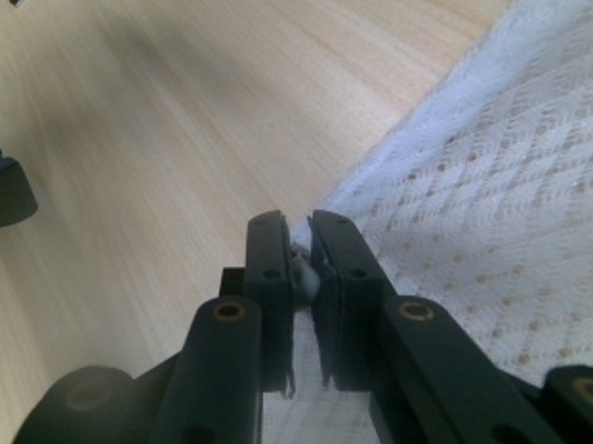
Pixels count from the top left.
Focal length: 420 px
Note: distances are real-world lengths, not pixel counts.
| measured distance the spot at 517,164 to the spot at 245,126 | 82mm |
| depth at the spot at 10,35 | 225mm |
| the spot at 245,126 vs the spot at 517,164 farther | the spot at 245,126 |
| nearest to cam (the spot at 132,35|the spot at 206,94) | the spot at 206,94 |
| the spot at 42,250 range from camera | 168mm |
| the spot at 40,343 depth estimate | 156mm |
